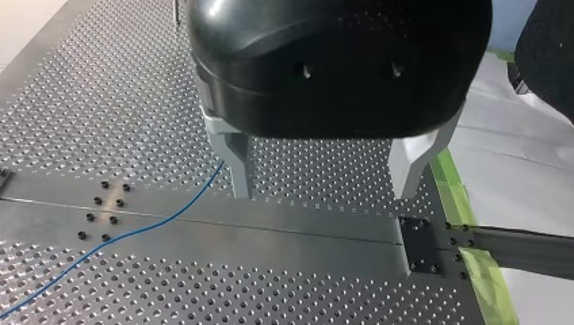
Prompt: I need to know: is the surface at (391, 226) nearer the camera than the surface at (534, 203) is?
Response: yes

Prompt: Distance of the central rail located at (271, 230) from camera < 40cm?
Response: no

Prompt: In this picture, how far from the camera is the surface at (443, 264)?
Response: 60.4cm

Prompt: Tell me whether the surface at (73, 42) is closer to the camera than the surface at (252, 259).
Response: no

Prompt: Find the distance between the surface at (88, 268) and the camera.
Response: 51.0cm

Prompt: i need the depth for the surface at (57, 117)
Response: 68.2cm

